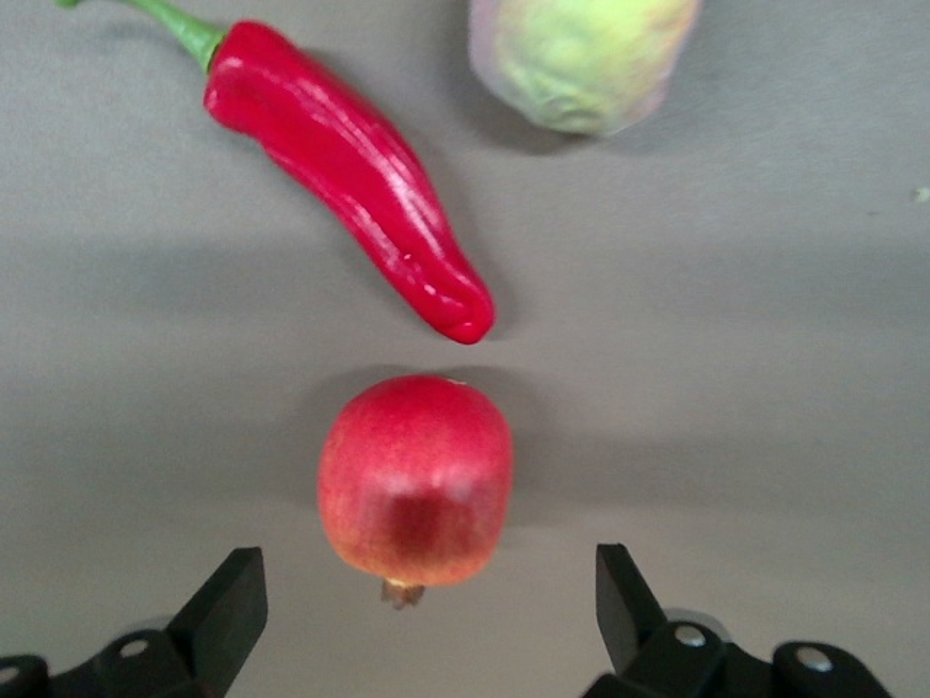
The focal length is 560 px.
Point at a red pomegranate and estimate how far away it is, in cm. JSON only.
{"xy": [416, 480], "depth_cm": 19.5}
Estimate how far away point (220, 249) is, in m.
0.23
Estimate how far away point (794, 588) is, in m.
0.27
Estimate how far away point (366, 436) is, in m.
0.20
